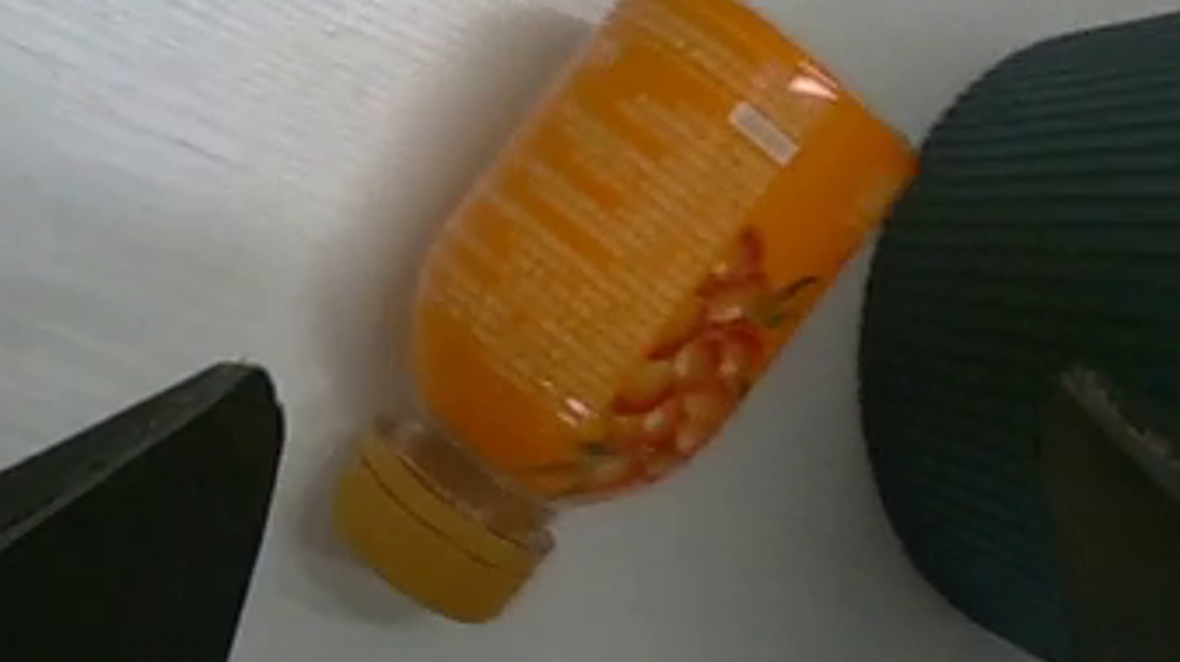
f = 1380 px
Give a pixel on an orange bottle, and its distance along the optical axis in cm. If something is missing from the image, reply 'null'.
(628, 267), 22.3 centimeters
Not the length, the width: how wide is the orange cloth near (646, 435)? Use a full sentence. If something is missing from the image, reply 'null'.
null
